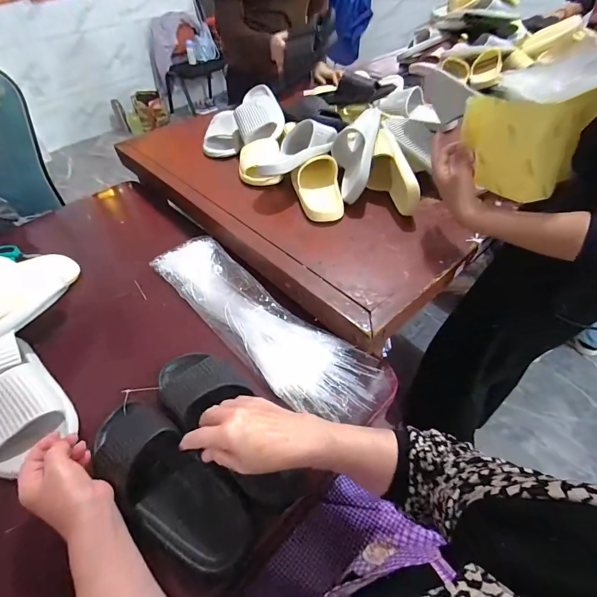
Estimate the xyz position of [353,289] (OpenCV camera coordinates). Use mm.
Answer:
(91, -16, 538)

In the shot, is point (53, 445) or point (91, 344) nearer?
point (53, 445)

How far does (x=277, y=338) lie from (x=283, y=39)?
817 millimetres

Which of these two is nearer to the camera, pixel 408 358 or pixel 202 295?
pixel 202 295

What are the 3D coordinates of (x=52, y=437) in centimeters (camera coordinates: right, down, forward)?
(-30.3, 17.1, 40.2)

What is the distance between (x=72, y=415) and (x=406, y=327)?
4.287 ft

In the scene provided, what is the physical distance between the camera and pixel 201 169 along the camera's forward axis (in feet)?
2.884

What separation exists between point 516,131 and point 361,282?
29.7 centimetres

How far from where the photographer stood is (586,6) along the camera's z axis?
4.911 feet

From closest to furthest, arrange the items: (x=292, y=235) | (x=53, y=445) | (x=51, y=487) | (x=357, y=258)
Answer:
(x=51, y=487) < (x=53, y=445) < (x=357, y=258) < (x=292, y=235)

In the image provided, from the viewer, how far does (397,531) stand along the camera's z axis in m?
0.534

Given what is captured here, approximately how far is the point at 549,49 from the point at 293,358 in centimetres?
138.1

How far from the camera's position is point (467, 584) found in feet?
0.661

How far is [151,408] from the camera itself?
0.486 m

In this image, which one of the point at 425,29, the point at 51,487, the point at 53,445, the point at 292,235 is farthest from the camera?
the point at 425,29

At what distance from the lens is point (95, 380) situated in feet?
2.212

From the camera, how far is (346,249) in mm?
621

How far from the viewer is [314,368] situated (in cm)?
50.9

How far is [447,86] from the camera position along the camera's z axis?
65.1 centimetres

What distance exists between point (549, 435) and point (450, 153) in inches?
45.75

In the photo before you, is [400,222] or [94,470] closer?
[94,470]

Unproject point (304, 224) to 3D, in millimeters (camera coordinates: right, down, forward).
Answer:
(13, -153, 676)

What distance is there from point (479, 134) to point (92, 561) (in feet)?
2.345
